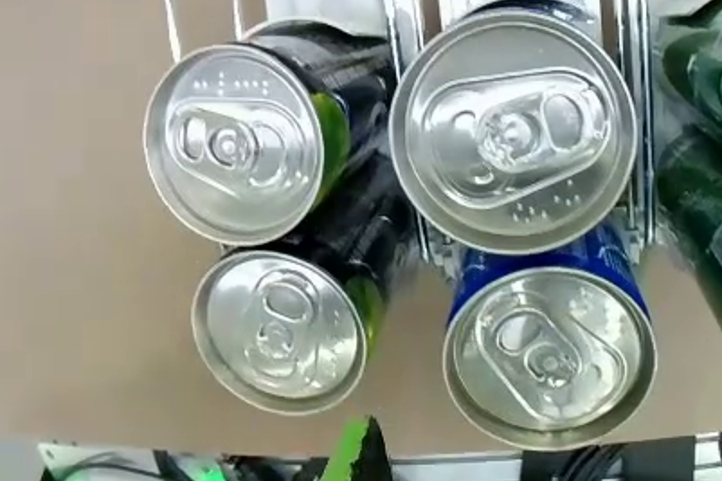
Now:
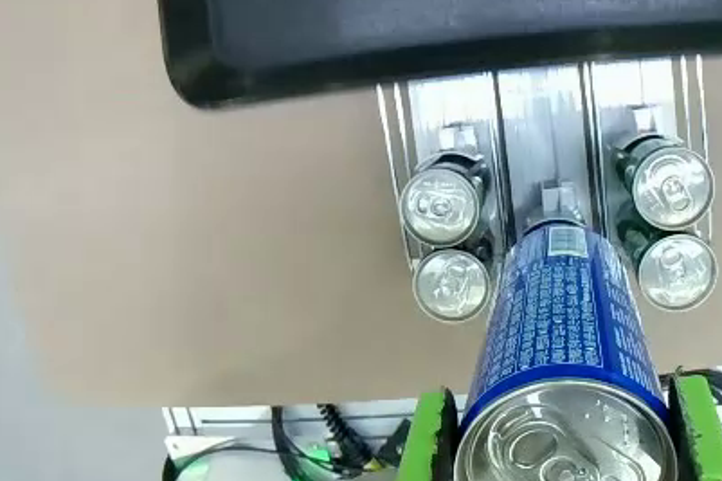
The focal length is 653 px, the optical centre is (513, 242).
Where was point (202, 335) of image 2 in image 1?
[6, 341]
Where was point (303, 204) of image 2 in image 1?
[102, 138]
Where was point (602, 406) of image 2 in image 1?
moved
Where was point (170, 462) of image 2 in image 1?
[47, 471]
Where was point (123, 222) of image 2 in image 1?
out of view
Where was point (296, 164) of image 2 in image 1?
[88, 70]
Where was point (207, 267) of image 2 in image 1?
out of view
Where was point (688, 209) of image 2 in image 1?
out of view
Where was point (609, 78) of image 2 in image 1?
out of view
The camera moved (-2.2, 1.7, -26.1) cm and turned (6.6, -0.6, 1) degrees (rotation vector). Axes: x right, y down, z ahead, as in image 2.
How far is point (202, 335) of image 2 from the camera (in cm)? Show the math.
In image 1: (6, 341)
Lens distortion: too large to triangulate
Depth by eye ~ 58.6 cm
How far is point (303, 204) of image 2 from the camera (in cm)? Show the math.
In image 1: (102, 138)
Lens distortion: too large to triangulate
Depth by eye ~ 54.8 cm
